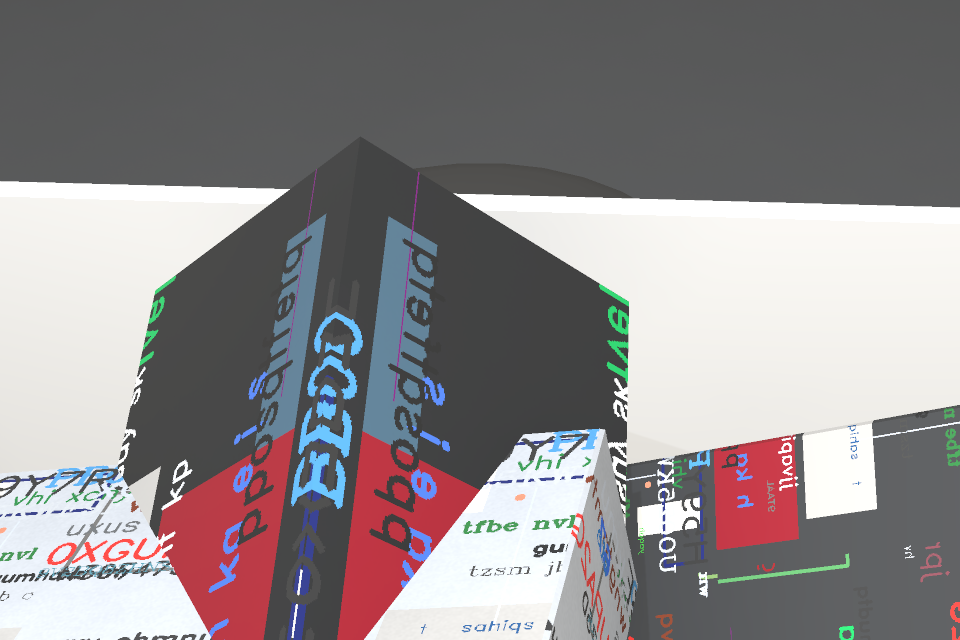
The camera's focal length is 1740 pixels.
How much distance separates the camera from the surface at (137, 442) in millimetres? A rough figure will do. 354 mm, roughly.
Estimate how far from the lens the surface at (205, 508) is. I need it in millimetres. A rough figure will do. The surface at (205, 508) sits about 318 mm away.
Is the surface at (757, 23) nearer the camera than the surface at (231, 341) is? Answer yes or no. no
Tell me the distance from the camera to the surface at (115, 452). I need it in millimetres. A rough figure will do. The surface at (115, 452) sits about 480 mm away.
How far from the camera would you say the surface at (775, 521) is in millimetres? A rough figure will do. Looks like 329 mm.
How far back from the lens is the surface at (488, 469) in millimetres? A rough figure will do. About 322 mm from the camera.
